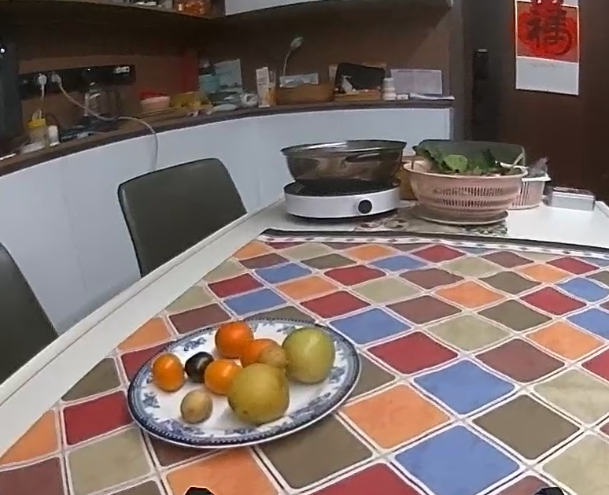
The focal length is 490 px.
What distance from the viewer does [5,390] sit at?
47.5 cm

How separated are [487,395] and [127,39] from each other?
2110 millimetres

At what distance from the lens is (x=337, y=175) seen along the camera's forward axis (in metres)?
0.964

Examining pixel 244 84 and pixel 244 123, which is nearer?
pixel 244 123

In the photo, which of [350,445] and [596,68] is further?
[596,68]

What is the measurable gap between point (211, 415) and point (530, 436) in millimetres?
266

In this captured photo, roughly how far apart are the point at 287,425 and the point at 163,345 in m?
0.243

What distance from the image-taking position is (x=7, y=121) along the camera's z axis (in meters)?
1.335

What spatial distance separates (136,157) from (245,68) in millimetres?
1199

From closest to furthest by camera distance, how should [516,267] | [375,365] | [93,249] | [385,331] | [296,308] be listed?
1. [375,365]
2. [385,331]
3. [296,308]
4. [516,267]
5. [93,249]

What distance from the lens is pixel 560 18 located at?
2.055 m

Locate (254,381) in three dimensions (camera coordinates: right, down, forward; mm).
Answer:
(-40, 102, 367)

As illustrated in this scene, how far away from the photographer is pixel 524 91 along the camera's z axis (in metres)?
2.230

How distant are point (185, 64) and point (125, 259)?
4.485 ft

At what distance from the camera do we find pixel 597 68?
2056 mm

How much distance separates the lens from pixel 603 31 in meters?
1.987

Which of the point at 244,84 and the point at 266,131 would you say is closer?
the point at 266,131

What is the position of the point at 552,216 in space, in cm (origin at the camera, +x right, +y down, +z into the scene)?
(54.2, -8.9, 98.3)

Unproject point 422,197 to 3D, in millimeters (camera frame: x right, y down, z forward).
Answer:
(225, -102, 922)

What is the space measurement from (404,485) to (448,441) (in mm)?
59

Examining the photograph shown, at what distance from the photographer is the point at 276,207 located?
118.5 centimetres

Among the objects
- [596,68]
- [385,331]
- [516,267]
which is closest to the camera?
[385,331]

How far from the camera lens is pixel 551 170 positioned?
228.6cm
